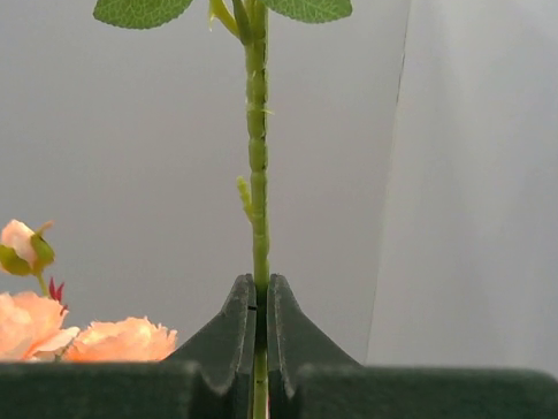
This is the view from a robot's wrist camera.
Depth-wise, the surface at [182, 198] exceeds the surface at [243, 29] by 42.4 cm.
The surface at [498, 80] lies at roughly 46.3 cm from the camera.
Seen from the camera, the surface at [400, 208] lies further off than the surface at [467, 50] by about 9.8 cm.
